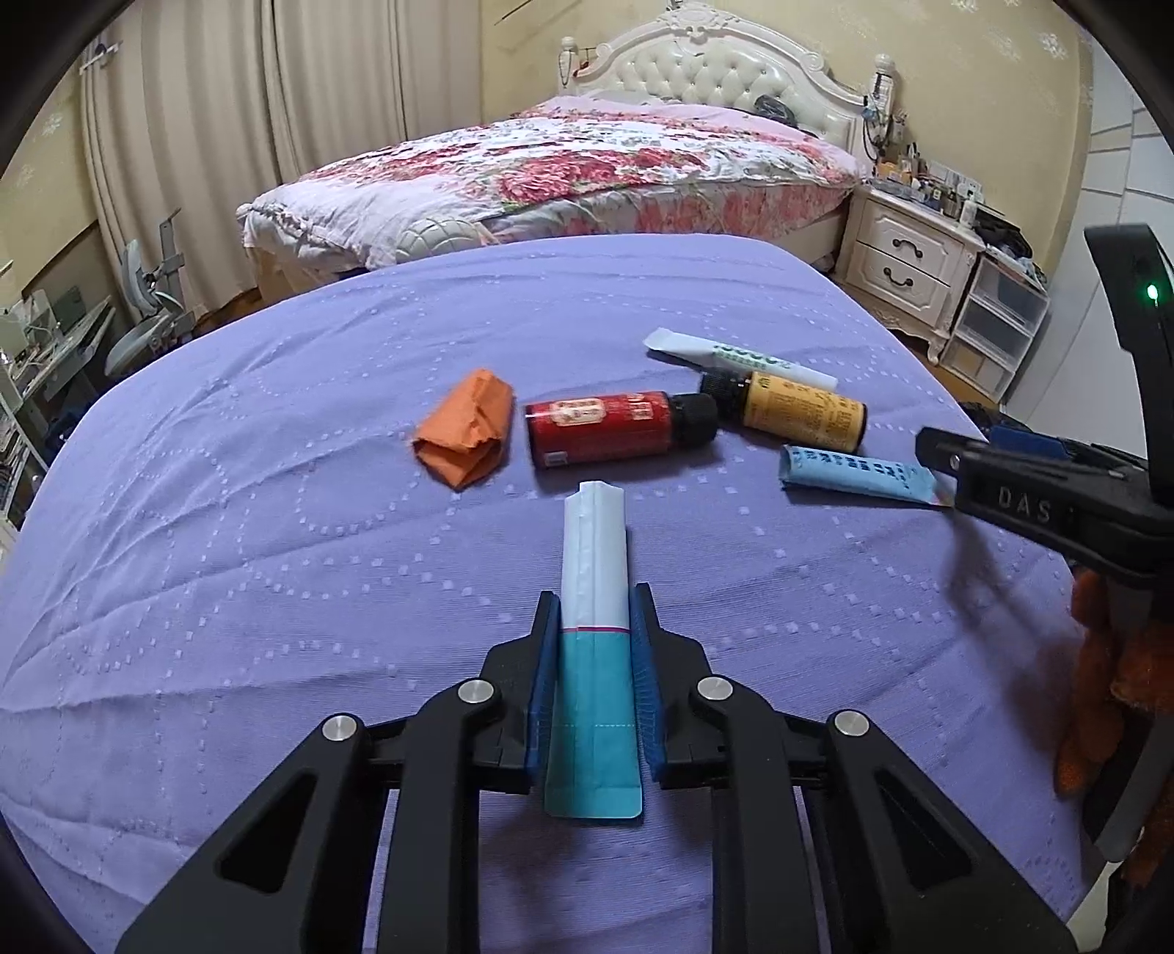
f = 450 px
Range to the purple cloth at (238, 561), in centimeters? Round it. 14 centimeters
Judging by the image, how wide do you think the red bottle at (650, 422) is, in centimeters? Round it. 2 centimeters
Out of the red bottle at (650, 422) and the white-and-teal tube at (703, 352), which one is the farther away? The white-and-teal tube
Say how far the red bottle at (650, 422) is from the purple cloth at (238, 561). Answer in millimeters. 172 millimeters
